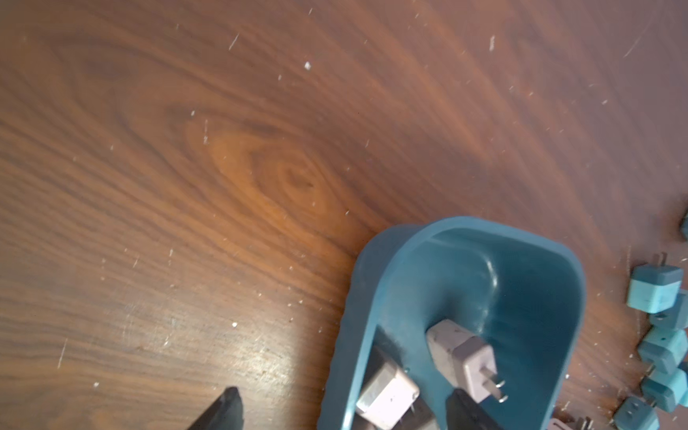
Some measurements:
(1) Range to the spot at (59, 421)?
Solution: Somewhere near 14.5 centimetres.
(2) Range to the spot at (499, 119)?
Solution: Somewhere near 22.4 centimetres.
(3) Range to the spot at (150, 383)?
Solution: Somewhere near 15.8 centimetres.
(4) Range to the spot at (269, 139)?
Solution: Somewhere near 16.6 centimetres.
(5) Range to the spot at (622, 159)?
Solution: Somewhere near 29.5 centimetres.
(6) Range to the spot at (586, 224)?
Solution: Somewhere near 28.8 centimetres.
